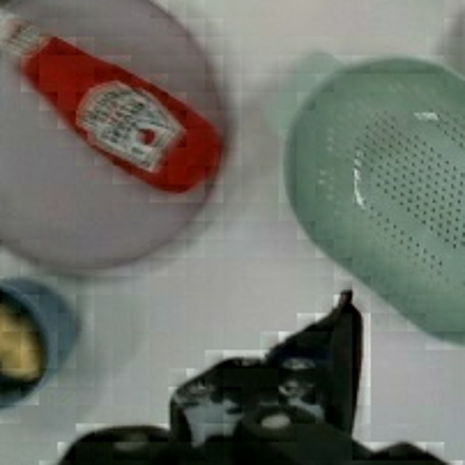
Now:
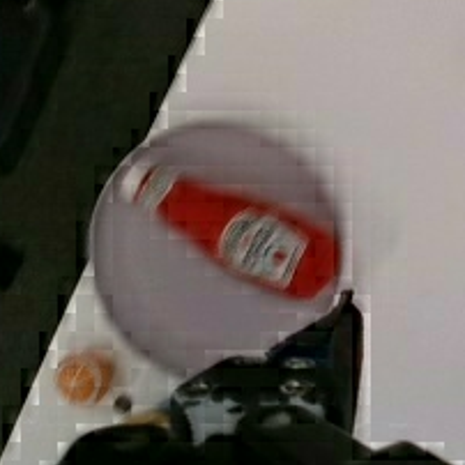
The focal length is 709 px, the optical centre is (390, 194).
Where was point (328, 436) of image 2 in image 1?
on the gripper
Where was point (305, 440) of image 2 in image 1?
on the gripper
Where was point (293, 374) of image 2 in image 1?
on the gripper
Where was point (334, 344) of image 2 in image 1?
on the gripper
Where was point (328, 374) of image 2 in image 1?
on the gripper
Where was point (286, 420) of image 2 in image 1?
on the gripper
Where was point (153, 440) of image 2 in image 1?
on the gripper
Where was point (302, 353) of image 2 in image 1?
on the gripper
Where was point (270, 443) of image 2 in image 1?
on the gripper
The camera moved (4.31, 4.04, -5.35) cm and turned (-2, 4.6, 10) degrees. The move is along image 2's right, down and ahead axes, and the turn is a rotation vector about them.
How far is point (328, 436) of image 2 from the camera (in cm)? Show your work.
In image 1: it moves with the camera, so can't triangulate
Estimated depth ≈ 9.9 cm
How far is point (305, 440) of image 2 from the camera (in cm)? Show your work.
In image 1: it moves with the camera, so can't triangulate
Estimated depth ≈ 9.7 cm
